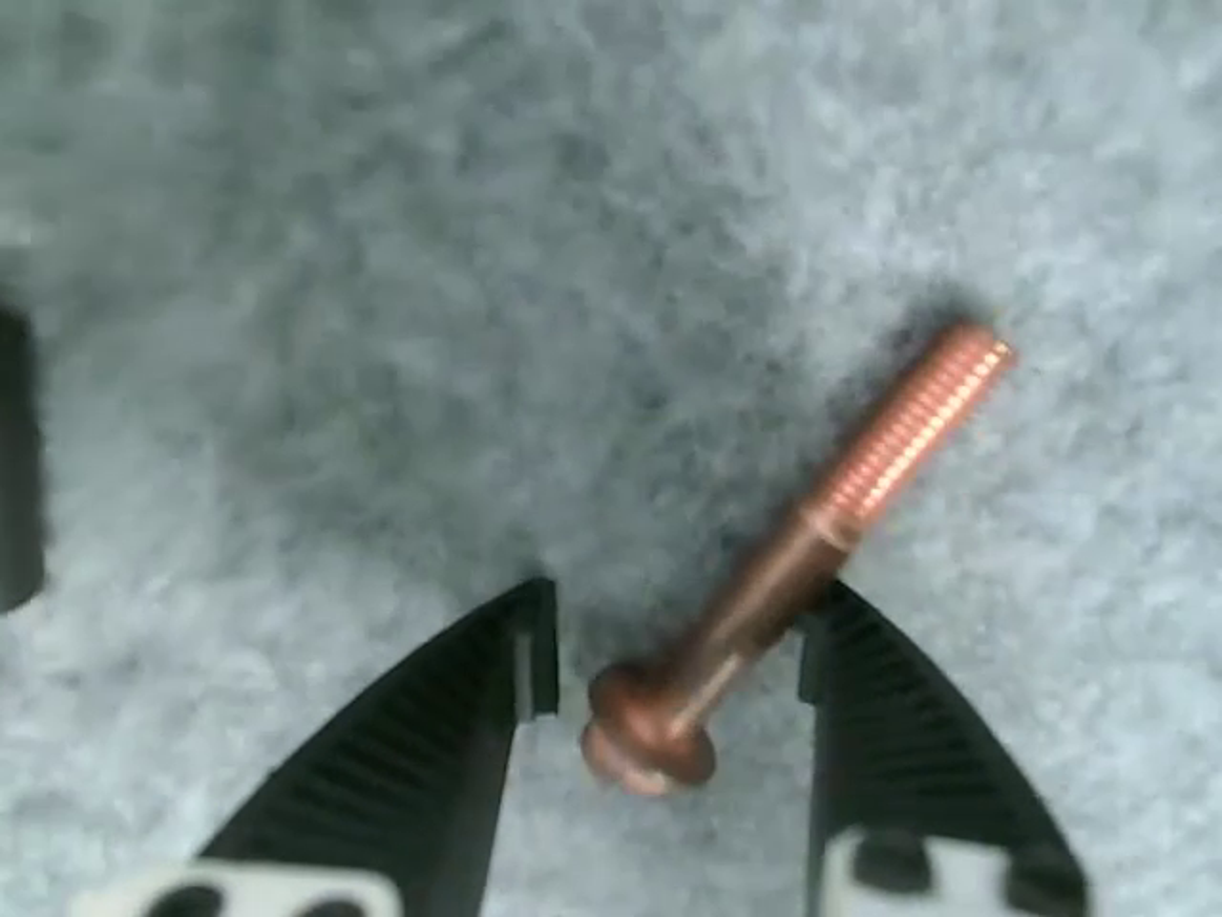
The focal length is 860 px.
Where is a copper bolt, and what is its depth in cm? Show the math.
Location: (812, 545)
Edges: (614, 781), (943, 332)
Size in the image = √((943 − 614)² + (781 − 332)²) = 557 px
True size ≈ 7.5 cm
Distance = focal length × true size ÷ size in the image = 860 × 7.5 ÷ 557 = 11.6 cm
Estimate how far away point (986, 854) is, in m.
0.075
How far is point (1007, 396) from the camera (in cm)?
11.0
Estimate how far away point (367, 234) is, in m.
0.097
